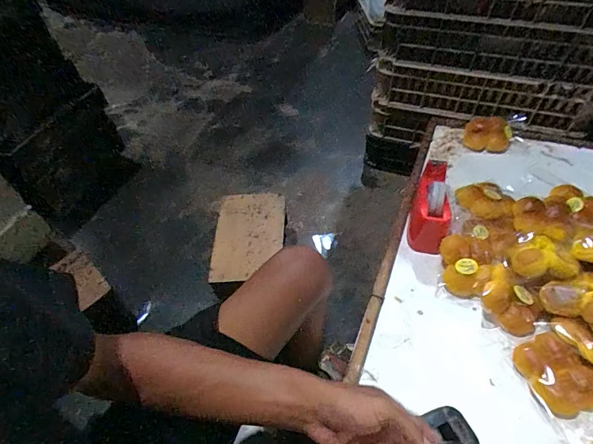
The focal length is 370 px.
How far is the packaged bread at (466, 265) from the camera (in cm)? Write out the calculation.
Edge pixels: (465, 234), (465, 298)
Actual size ~ 12.5 cm
Size in pixels = 298 - 234 = 64 px
Distance = focal length * actual size / size in pixels = 370 * 12.5 / 64 = 72.3 cm
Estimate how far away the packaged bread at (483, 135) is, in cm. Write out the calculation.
Edge pixels: (461, 136), (512, 136)
Actual size ~ 13.7 cm
Size in pixels = 512 - 461 = 51 px
Distance = focal length * actual size / size in pixels = 370 * 13.7 / 51 = 99.4 cm
